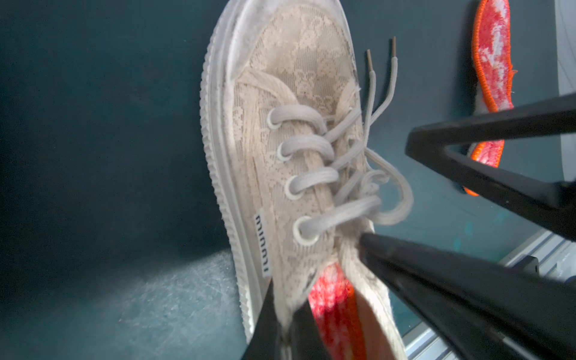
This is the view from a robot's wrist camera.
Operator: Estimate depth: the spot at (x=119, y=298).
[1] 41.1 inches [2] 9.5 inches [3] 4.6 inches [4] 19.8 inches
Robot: 3
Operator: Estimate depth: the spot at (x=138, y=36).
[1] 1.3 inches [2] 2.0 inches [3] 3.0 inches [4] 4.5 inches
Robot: 4
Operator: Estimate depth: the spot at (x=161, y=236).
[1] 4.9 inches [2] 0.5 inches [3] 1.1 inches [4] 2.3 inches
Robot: 1
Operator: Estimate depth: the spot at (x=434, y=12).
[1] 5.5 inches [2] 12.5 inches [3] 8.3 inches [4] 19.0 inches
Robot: 3
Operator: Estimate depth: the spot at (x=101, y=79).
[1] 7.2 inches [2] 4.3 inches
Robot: 2
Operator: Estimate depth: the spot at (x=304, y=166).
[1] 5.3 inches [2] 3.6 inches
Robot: 2
